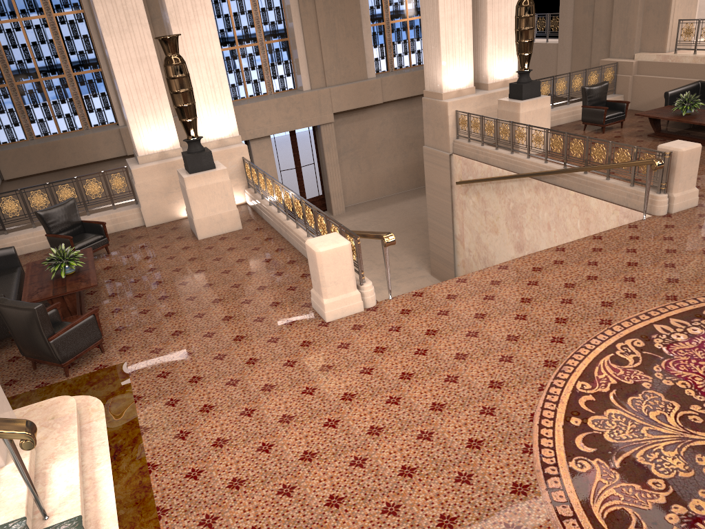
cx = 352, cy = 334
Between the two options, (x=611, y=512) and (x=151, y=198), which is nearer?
(x=611, y=512)

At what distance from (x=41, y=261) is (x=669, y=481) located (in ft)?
24.9

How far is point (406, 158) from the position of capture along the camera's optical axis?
64.6ft

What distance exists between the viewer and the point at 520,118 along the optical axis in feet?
35.1

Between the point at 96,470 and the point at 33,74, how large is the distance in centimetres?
1402

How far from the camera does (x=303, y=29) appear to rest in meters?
16.5

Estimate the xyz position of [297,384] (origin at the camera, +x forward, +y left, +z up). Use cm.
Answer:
(549, 50, -46)

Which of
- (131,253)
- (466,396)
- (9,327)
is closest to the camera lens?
(466,396)

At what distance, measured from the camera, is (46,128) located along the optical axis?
1564 cm

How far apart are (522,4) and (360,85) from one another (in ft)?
26.0

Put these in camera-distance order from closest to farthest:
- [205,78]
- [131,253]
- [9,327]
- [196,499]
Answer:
1. [196,499]
2. [9,327]
3. [131,253]
4. [205,78]

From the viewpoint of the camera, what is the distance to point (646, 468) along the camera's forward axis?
4101mm

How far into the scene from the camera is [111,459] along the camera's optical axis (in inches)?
192

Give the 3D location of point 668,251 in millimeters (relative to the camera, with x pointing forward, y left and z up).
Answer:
(6935, -3617, 950)

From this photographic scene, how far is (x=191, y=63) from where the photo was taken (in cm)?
971

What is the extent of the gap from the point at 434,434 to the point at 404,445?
0.83 ft

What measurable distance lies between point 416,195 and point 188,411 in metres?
15.6

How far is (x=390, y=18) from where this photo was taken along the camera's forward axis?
58.9ft

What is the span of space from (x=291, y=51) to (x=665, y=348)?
15091 millimetres

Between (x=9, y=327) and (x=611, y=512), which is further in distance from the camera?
(x=9, y=327)

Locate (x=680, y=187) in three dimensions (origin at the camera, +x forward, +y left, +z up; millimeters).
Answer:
(7777, -4206, 1877)

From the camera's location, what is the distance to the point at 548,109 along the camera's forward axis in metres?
10.9

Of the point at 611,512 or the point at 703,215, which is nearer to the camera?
the point at 611,512
